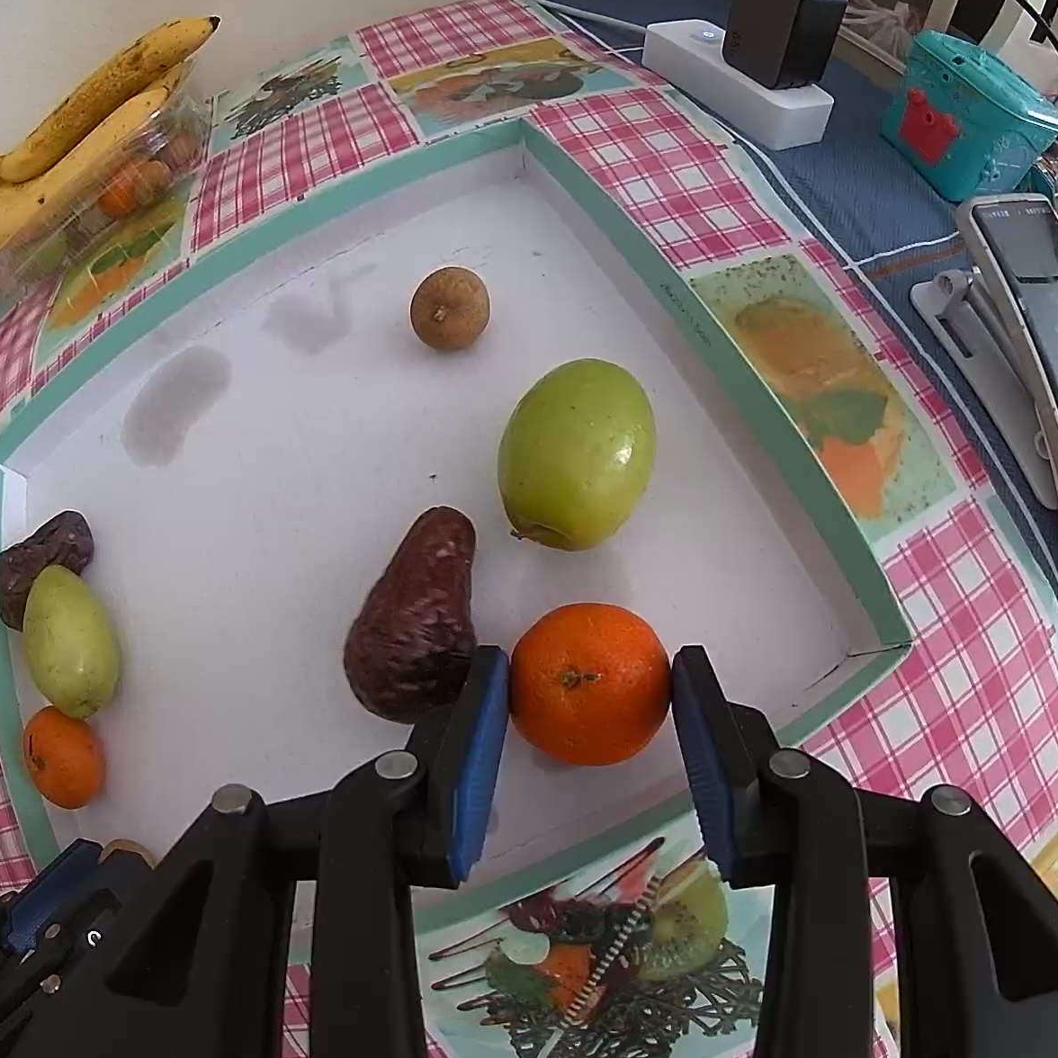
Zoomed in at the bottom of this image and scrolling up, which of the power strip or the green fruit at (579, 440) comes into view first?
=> The green fruit
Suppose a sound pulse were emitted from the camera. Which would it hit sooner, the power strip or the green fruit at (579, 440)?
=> The green fruit
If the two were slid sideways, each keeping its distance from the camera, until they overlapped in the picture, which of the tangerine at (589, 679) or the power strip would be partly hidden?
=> The power strip
